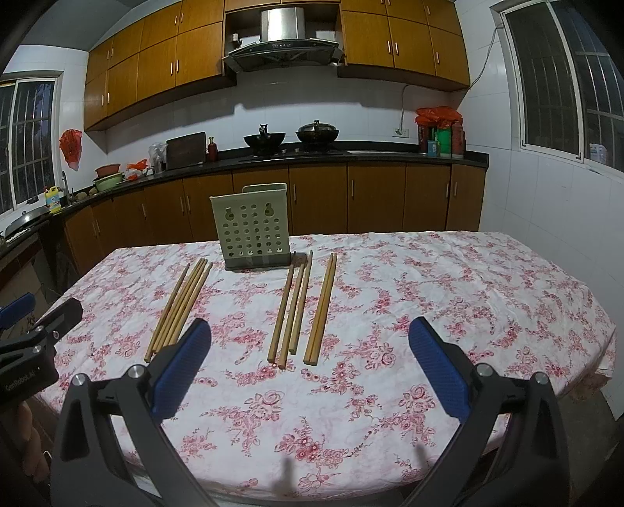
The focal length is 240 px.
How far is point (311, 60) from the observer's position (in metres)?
1.493

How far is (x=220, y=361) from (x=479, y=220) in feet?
6.927

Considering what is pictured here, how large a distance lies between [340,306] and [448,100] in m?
2.479

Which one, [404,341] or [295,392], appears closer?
[295,392]

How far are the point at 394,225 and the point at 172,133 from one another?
2135 millimetres

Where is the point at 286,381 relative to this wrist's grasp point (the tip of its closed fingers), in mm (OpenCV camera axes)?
(-26, 95, 93)

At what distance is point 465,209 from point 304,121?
1528mm

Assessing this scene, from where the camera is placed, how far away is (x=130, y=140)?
1763mm

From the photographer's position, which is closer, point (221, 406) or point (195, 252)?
point (221, 406)

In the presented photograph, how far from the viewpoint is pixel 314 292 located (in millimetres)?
368

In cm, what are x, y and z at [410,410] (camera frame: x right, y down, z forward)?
(9.5, 14.8, 17.8)

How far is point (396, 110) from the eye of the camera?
5.864ft

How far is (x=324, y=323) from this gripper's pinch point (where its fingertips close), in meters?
0.179

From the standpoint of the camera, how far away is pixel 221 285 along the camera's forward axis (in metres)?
0.391

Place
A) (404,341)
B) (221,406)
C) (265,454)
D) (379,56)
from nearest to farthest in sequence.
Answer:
1. (265,454)
2. (221,406)
3. (404,341)
4. (379,56)

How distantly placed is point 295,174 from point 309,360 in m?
1.405

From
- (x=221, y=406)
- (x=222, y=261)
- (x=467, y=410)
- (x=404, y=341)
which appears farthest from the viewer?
(x=222, y=261)

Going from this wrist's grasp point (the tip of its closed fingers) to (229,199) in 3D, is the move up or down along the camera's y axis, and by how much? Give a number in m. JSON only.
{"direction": "up", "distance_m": 0.129}

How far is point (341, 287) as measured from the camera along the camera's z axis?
377 millimetres

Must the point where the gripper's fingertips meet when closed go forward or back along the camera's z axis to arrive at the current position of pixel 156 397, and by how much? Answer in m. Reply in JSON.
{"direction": "back", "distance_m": 0.072}

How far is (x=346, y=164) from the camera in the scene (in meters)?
1.473

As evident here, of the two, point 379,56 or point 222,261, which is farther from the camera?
point 379,56

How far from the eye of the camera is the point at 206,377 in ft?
0.723

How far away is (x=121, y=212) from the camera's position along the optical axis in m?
1.524

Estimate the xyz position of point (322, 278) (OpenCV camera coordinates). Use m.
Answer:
(0.020, 0.040, 0.405)

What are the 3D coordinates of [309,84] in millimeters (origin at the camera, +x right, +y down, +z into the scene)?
(-10, -1462, 1694)

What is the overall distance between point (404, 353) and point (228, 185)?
1532 mm
